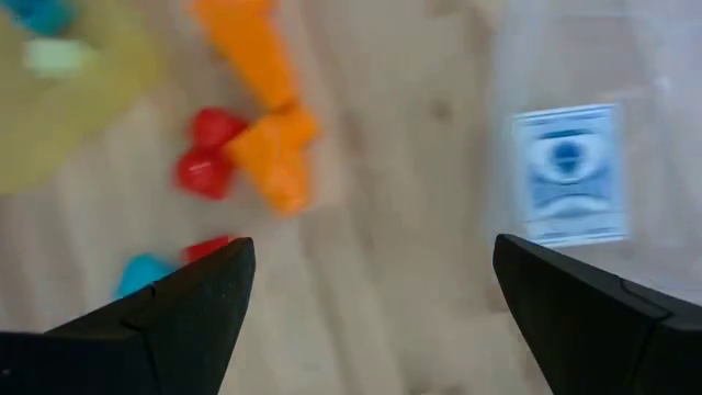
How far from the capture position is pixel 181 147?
277 mm

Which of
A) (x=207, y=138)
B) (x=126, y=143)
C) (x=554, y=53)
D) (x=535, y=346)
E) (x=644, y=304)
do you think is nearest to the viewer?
(x=644, y=304)

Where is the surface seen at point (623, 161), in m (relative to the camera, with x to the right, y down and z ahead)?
(0.198, -0.025, 0.255)

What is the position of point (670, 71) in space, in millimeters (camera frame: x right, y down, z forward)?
(230, -89, 253)

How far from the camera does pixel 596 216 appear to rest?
23.5cm

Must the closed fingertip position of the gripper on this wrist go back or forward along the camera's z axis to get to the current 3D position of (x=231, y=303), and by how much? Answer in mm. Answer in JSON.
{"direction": "back", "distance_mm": 20}

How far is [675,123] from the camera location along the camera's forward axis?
253mm

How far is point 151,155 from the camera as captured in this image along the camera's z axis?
0.278m

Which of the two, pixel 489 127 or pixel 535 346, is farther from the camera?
pixel 489 127

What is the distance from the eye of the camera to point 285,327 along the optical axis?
0.273m

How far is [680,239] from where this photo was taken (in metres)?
0.254

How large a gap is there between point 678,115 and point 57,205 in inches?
18.68

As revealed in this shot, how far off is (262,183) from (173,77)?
0.394 feet

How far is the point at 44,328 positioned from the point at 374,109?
316 mm

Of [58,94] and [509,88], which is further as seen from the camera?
[58,94]

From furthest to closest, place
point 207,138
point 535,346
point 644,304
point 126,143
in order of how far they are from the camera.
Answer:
1. point 126,143
2. point 207,138
3. point 535,346
4. point 644,304

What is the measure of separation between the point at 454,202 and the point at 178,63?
23.7 centimetres

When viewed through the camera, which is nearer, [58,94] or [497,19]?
[497,19]

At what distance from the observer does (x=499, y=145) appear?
262 mm

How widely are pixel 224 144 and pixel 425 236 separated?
157 mm

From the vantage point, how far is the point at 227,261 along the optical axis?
0.288ft

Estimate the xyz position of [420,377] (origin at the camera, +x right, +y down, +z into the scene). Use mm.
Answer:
(54, 137, 268)

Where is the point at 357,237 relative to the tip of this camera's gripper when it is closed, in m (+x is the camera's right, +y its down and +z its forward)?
(-0.005, 0.013, 0.160)

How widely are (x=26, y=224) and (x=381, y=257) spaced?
0.935 feet

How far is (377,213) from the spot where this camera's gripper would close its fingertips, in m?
0.159

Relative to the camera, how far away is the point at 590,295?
7.1 centimetres

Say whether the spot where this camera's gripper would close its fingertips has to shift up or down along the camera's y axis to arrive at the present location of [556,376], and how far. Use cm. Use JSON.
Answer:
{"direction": "down", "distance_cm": 2.4}
